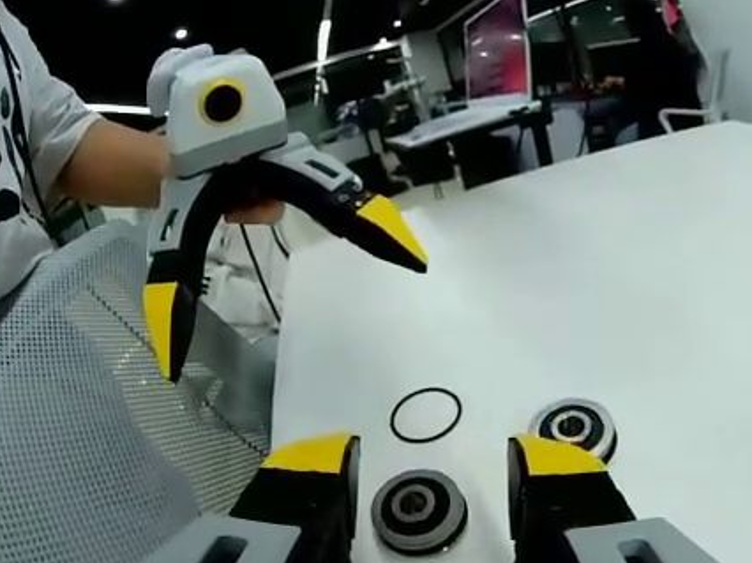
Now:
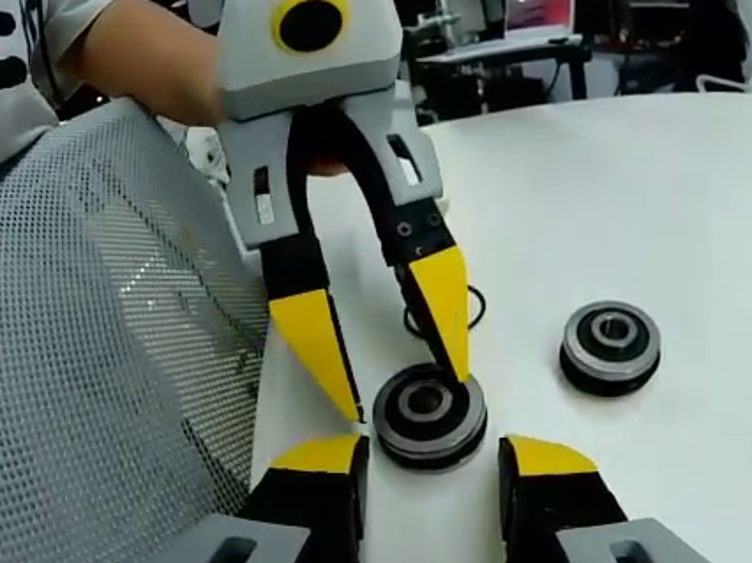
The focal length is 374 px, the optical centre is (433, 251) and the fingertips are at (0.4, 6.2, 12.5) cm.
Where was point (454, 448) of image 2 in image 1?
[441, 539]
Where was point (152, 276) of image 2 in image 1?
[159, 390]
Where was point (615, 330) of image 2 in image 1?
[572, 428]
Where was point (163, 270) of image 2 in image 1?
[168, 384]
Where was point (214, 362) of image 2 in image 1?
[225, 464]
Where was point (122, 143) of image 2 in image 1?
[117, 267]
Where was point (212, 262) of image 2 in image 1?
[210, 372]
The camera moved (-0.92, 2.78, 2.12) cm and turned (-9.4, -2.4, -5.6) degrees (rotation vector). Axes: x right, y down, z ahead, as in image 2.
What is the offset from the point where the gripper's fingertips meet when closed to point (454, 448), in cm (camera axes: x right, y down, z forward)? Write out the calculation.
Same point in image 1: (441, 539)
Lens distortion: too large to triangulate
Depth by eye ≈ 11.5 cm
Right of the camera ≈ 0.7 cm
Down from the camera ≈ 6.7 cm
From the fingertips = (right, down, depth) − fingertips = (0.7, 6.7, 11.5) − (0.4, 6.2, 12.5) = (0.3, 0.5, -1.0) cm
Between the fingers? yes
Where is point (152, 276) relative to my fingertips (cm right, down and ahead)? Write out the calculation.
Same point in image 1: (159, 390)
Lens distortion: too large to triangulate
Depth by eye ≈ 16.3 cm
Right of the camera ≈ -15.4 cm
Down from the camera ≈ 1.3 cm
From the fingertips = (right, down, depth) − fingertips = (-15.4, 1.3, 16.3) − (0.4, 6.2, 12.5) = (-15.8, -4.9, 3.8) cm
Between the fingers? no
